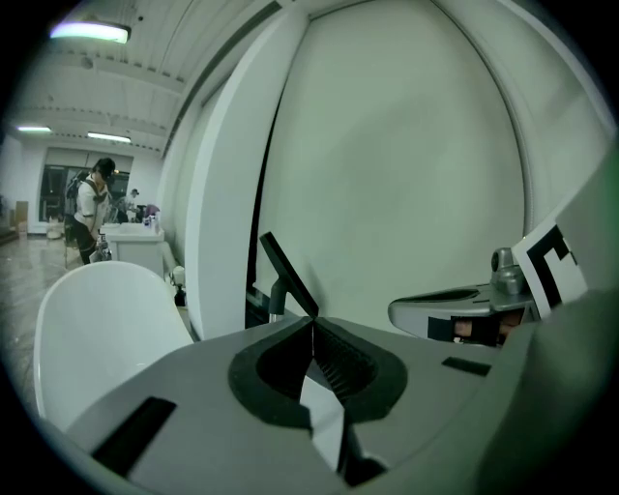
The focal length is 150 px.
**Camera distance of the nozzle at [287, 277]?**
The nozzle at [287, 277] sits about 35.7 cm away.

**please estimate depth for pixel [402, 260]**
The camera is 28.4 cm from pixel [402, 260].

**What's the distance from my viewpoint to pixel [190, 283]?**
Roughly 49.0 cm.

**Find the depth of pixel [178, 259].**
Looks like 111.8 cm.

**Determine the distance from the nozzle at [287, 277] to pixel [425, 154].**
It's about 43.4 cm.

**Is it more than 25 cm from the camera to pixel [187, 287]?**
yep

